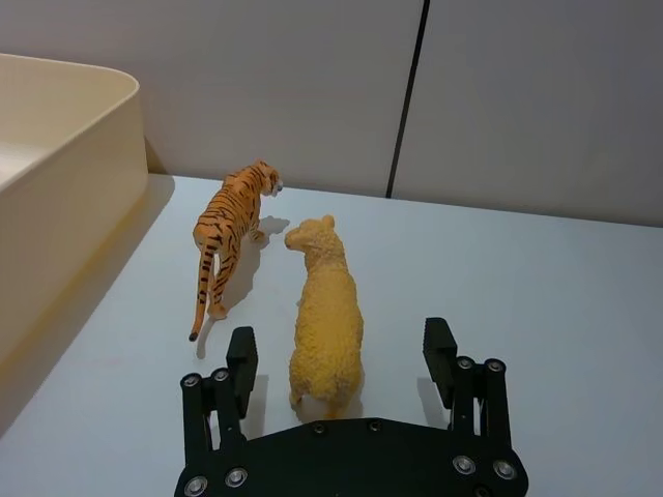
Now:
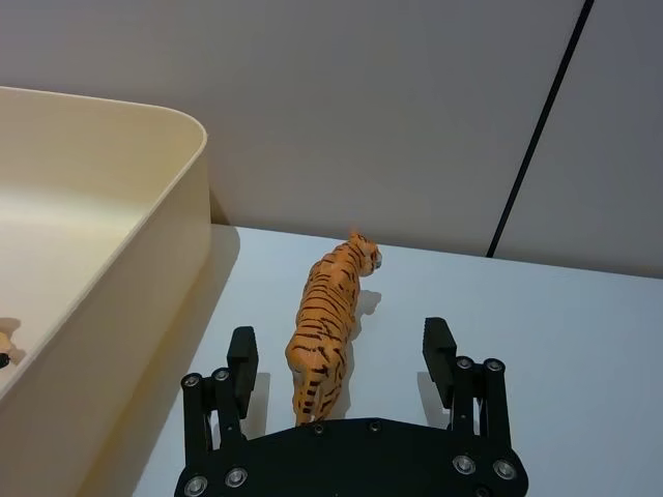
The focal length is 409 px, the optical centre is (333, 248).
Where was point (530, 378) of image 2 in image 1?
[403, 274]
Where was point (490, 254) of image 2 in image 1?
[389, 194]
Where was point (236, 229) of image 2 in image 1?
[173, 177]
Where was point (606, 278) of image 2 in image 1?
[480, 209]
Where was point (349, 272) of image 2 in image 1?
[249, 184]
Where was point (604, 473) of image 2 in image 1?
hidden
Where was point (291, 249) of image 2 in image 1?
hidden
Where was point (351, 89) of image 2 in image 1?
[259, 51]
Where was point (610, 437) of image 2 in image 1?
[457, 309]
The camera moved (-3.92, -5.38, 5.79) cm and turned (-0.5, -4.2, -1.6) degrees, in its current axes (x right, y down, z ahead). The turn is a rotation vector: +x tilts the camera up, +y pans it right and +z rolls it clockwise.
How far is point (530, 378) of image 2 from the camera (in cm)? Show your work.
Same point in image 1: (403, 274)
Lens distortion: small
Without the rotation = (403, 274) rotated by (0.5, 4.2, 1.6) degrees = (434, 273)
Shift in y = 273 - 378 = -105 px
Pixels from centre = 273 - 248 = 25 px
Depth = (focal length * move down - pixels from centre * move ahead) / shift = (409 * (-5.38) - 25 * 5.79) / (-105) = (-2200.42 - 144.75) / (-105) = -2345.17 / (-105) = 22.3 cm
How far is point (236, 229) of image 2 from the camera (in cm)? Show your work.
Same point in image 1: (173, 177)
Lens distortion: small
Without the rotation = (173, 177) rotated by (0.5, 4.2, 1.6) degrees = (208, 171)
Shift in y = 171 - 229 = -58 px
Pixels from centre = 171 - 248 = -77 px
Depth = (focal length * move down - pixels from centre * move ahead) / shift = (409 * (-5.38) - (-77) * 5.79) / (-58) = (-2200.42 - (-445.83)) / (-58) = -1754.59 / (-58) = 30.3 cm
